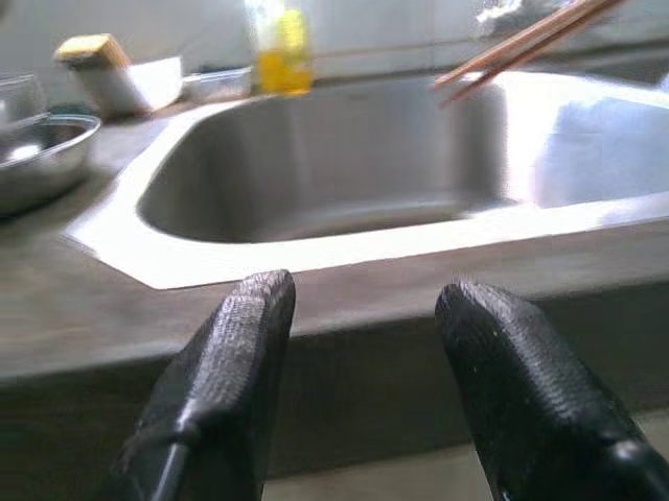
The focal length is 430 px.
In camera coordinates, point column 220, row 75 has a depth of 0.527 meters.
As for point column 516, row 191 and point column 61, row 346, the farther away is point column 516, row 191.
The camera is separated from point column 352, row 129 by 0.593 meters.
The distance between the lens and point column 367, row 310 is 0.133 meters.
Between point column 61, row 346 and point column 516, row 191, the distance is 0.553 meters.
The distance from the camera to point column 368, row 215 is 0.634 meters.
